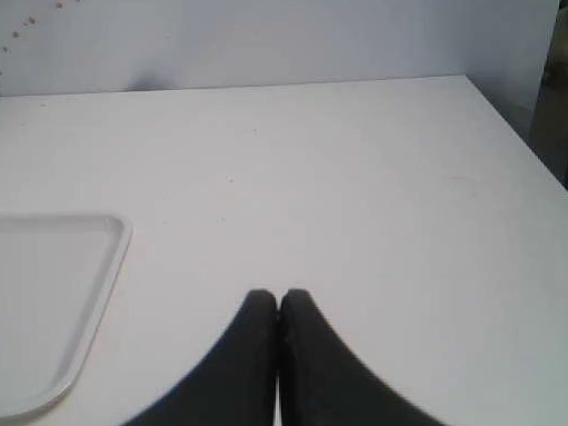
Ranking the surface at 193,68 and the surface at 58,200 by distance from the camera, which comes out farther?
The surface at 193,68.
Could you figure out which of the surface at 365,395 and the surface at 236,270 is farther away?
The surface at 236,270.
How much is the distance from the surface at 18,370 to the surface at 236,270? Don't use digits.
Fifteen centimetres.
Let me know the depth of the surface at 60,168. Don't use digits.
Fifty-four centimetres.
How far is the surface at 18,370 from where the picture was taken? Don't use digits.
Thirty-three centimetres.
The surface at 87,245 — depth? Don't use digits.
Forty-three centimetres.
